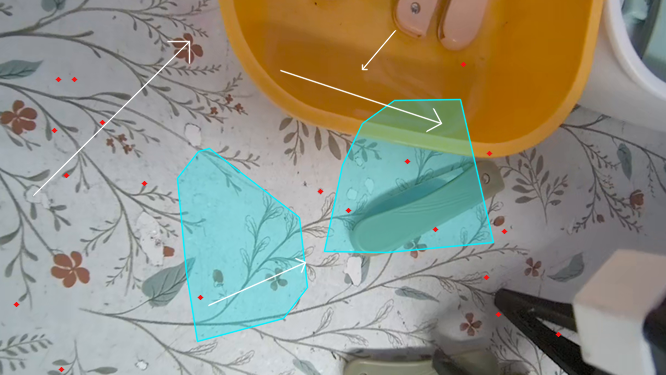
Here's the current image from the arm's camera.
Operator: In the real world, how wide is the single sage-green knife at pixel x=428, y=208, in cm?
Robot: A grasp on the single sage-green knife at pixel x=428, y=208 requires a jaw opening of about 2.6 centimetres.
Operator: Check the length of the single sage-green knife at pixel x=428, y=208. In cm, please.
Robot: In the real world, the longest dimension of the single sage-green knife at pixel x=428, y=208 is about 10.1 centimetres.
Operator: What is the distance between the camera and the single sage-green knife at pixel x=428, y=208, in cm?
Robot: The estimated depth of the single sage-green knife at pixel x=428, y=208 from the camera is 22.0 centimetres.
